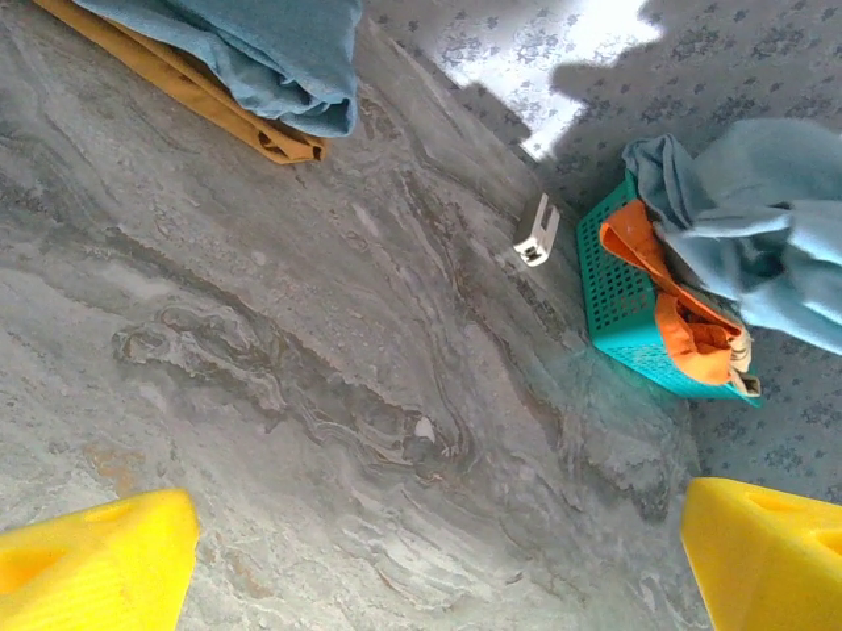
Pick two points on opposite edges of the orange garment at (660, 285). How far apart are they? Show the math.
Real size ≈ 22.4 cm
Edge pixels: (608, 219), (731, 373)
Size in the image = √((731 - 608)² + (373 - 219)²) = 197 px
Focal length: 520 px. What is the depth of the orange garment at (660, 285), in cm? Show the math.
Distance from the camera = focal length × real size / size in the image = 520 × 22.4 / 197 = 59.1 cm
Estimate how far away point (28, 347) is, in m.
0.240
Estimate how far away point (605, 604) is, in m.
0.498
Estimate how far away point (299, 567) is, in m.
0.298
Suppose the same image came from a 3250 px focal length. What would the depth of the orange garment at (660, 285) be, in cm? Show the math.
Distance from the camera = focal length × real size / size in the image = 3250 × 22.4 / 197 = 369.5 cm
